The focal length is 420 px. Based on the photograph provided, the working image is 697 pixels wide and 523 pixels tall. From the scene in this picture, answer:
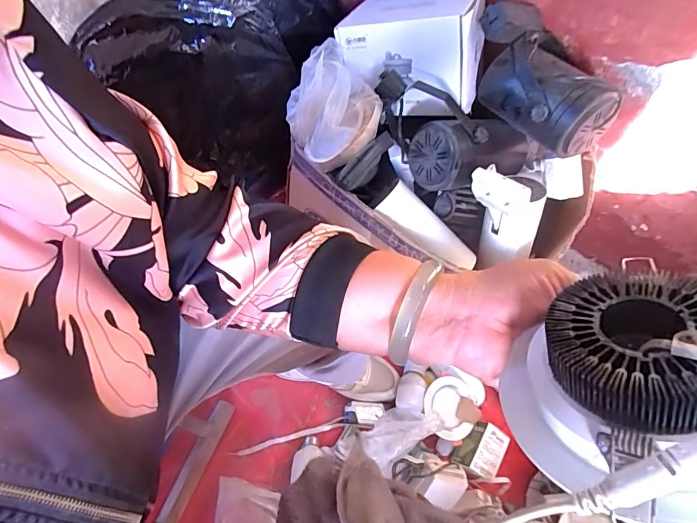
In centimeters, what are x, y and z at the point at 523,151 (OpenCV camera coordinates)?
(27.0, -17.1, 68.4)

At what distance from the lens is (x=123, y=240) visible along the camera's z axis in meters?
0.205

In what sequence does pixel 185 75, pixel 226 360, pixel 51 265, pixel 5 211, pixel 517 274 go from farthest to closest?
1. pixel 185 75
2. pixel 226 360
3. pixel 517 274
4. pixel 51 265
5. pixel 5 211

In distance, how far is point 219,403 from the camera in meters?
0.738

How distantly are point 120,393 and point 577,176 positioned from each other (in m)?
0.649

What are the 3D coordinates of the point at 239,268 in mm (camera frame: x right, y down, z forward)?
(-79, 5, 297)

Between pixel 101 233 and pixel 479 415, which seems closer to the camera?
pixel 101 233

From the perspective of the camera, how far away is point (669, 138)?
66.6 centimetres

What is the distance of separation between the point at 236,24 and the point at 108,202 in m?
0.638

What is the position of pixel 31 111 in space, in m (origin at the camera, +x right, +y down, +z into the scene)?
(-0.132, -0.062, 0.163)

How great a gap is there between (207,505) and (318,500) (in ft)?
1.685

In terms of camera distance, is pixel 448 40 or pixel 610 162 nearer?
pixel 448 40

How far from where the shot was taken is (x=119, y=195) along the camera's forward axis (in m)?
0.192

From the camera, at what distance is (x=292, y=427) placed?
2.423ft

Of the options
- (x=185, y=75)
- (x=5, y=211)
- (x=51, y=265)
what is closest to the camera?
(x=5, y=211)

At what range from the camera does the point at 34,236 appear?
182 mm

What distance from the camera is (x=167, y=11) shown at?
66.1cm

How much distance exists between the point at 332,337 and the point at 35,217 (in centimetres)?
19.5

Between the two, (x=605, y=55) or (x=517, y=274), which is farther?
(x=605, y=55)

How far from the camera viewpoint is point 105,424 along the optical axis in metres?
0.228

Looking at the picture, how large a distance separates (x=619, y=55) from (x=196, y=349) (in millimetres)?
671

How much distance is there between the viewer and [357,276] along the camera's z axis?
285mm

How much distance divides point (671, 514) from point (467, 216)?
0.555 meters
